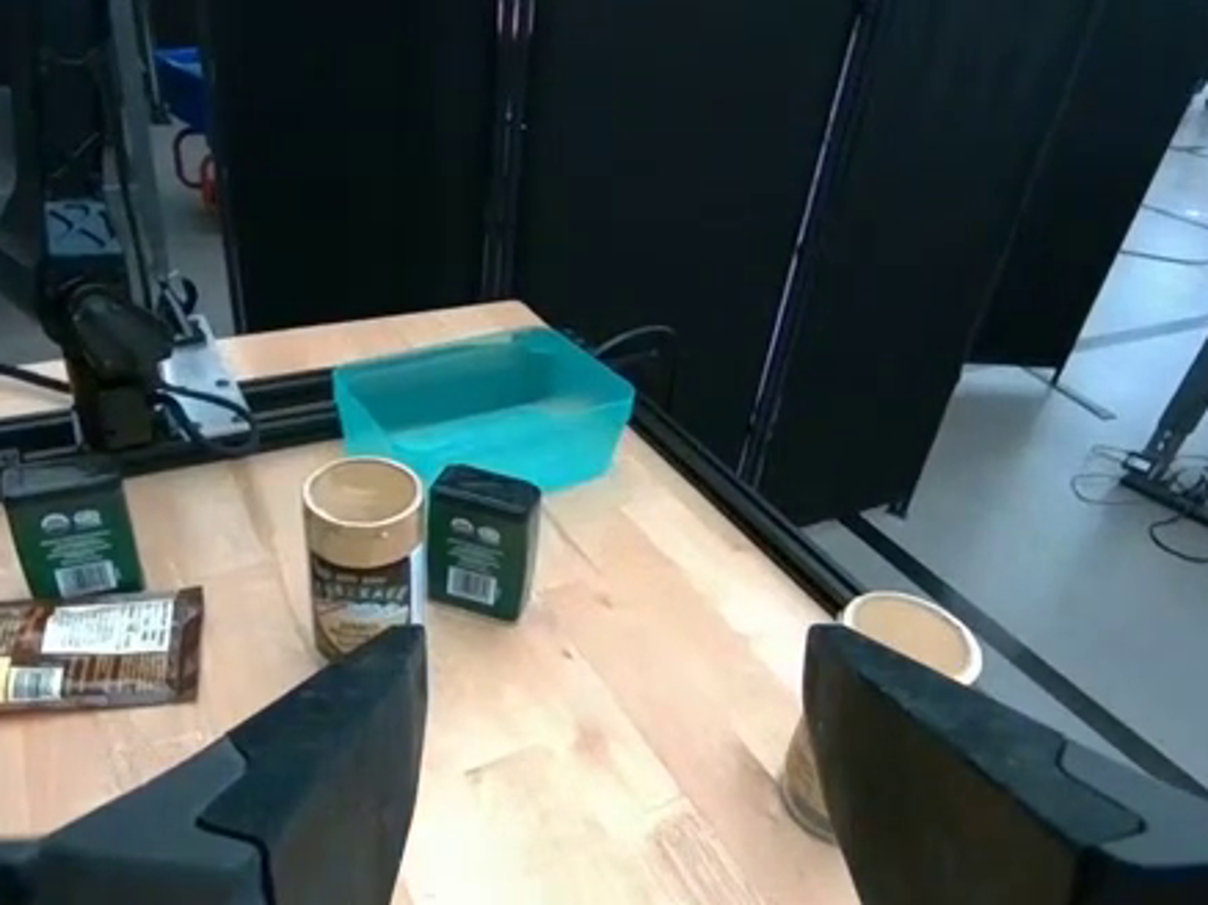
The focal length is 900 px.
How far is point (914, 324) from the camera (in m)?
1.734
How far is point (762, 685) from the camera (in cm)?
49.7
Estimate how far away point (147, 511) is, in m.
0.576
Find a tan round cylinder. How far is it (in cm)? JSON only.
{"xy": [894, 619], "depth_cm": 38.6}
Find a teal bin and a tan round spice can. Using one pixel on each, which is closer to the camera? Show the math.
Teal bin: at (514, 384), depth ≈ 69.4 cm
Tan round spice can: at (362, 492), depth ≈ 43.6 cm
Comparison: 43.6 < 69.4
Closer to the camera: tan round spice can
